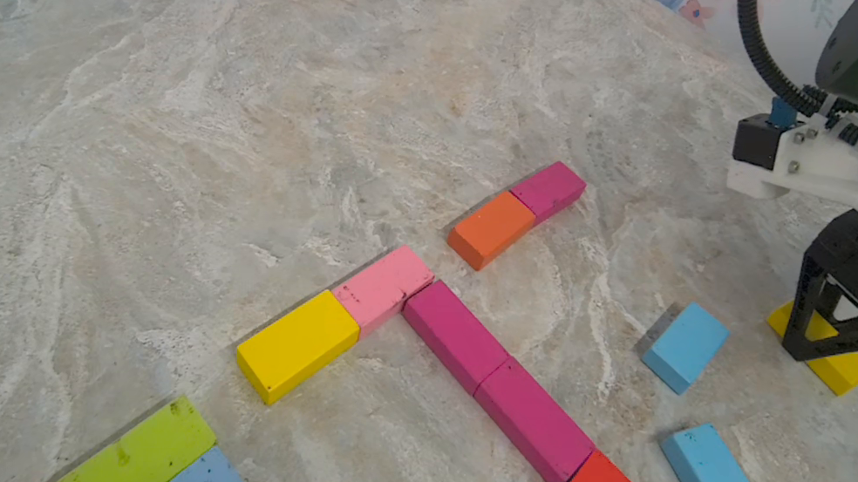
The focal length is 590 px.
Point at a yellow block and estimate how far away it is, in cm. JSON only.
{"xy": [295, 348], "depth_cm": 30.9}
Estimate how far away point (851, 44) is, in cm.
27.8
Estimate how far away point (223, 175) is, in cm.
39.9
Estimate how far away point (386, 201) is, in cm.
41.2
